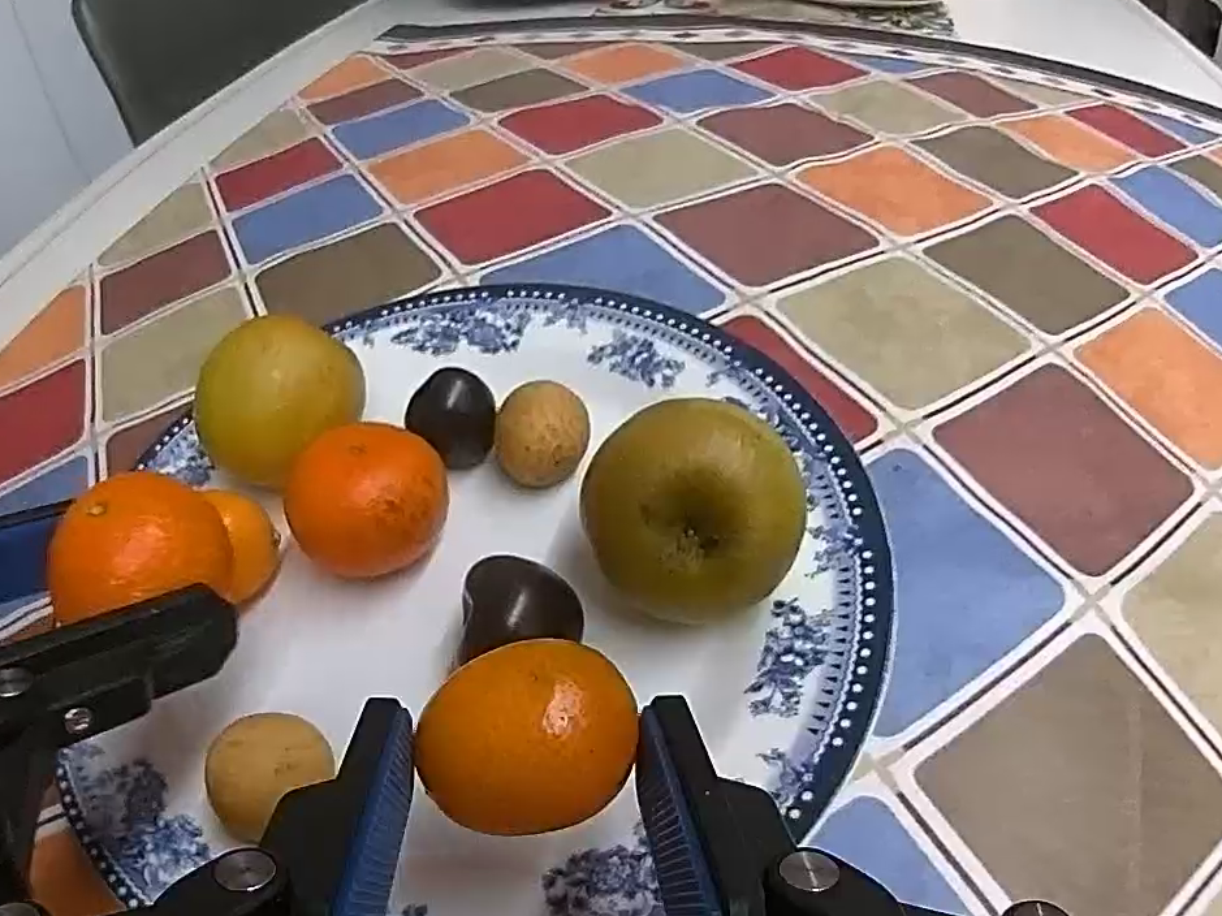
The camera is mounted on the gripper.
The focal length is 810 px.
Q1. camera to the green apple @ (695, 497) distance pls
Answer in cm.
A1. 15.5 cm

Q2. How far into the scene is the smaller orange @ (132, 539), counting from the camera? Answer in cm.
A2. 13.5 cm

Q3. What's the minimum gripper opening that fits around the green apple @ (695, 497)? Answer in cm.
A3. 4.5 cm

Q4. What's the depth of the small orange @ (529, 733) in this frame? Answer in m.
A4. 0.107 m

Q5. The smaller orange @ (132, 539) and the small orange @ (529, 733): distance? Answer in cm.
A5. 8.2 cm

